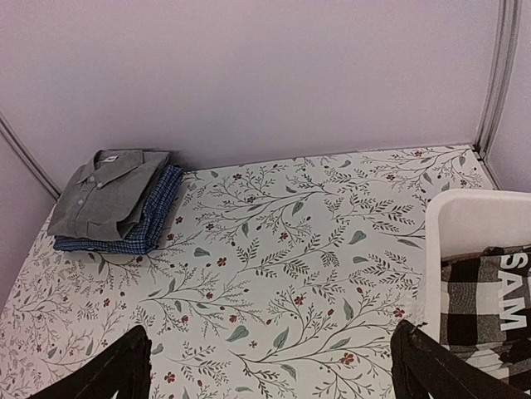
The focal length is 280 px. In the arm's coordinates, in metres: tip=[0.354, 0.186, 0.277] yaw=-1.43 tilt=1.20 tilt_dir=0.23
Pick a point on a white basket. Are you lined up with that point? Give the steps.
White basket: at (474, 205)
Spot straight below the gripper: (322, 389)
Offset right in the image ~ 0.183 m
Offset up in the image ~ 0.123 m
Image right, in the arm's axes = (cos(yaw), sin(yaw)) = (cos(-1.43), sin(-1.43)) = (0.140, -0.990)
Image up, in the arm's axes = (-sin(yaw), cos(yaw)) = (0.990, 0.140)
Move = offset right * image right + offset up * image up = 0.183 * (0.140, -0.990) + 0.123 * (0.990, 0.140) = (0.147, -0.164) m
New position = tip + move = (0.354, 0.186) + (0.147, -0.164) = (0.501, 0.022) m
Length of the move = sqrt(0.147**2 + (-0.164)**2) = 0.220 m
Lined up (within 0.02 m)? 0.220 >= 0.02, so no
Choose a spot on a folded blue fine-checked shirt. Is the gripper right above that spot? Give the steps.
Folded blue fine-checked shirt: at (155, 218)
Spot straight below the gripper: (322, 389)
Offset right in the image ~ -0.261 m
Offset up in the image ~ 0.282 m
Image right, in the arm's axes = (cos(yaw), sin(yaw)) = (cos(-1.43), sin(-1.43)) = (0.140, -0.990)
Image up, in the arm's axes = (-sin(yaw), cos(yaw)) = (0.990, 0.140)
Move = offset right * image right + offset up * image up = -0.261 * (0.140, -0.990) + 0.282 * (0.990, 0.140) = (0.243, 0.298) m
New position = tip + move = (0.354, 0.186) + (0.243, 0.298) = (0.597, 0.484) m
Length of the move = sqrt(0.243**2 + 0.298**2) = 0.385 m
Lined up (within 0.02 m)? 0.385 >= 0.02, so no
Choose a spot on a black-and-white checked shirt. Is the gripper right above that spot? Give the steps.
Black-and-white checked shirt: at (472, 310)
Spot straight below the gripper: (322, 389)
Offset right in the image ~ 0.184 m
Offset up in the image ~ 0.047 m
Image right, in the arm's axes = (cos(yaw), sin(yaw)) = (cos(-1.43), sin(-1.43)) = (0.140, -0.990)
Image up, in the arm's axes = (-sin(yaw), cos(yaw)) = (0.990, 0.140)
Move = offset right * image right + offset up * image up = 0.184 * (0.140, -0.990) + 0.047 * (0.990, 0.140) = (0.072, -0.176) m
New position = tip + move = (0.354, 0.186) + (0.072, -0.176) = (0.426, 0.010) m
Length of the move = sqrt(0.072**2 + (-0.176)**2) = 0.190 m
Lined up (within 0.02 m)? 0.190 >= 0.02, so no
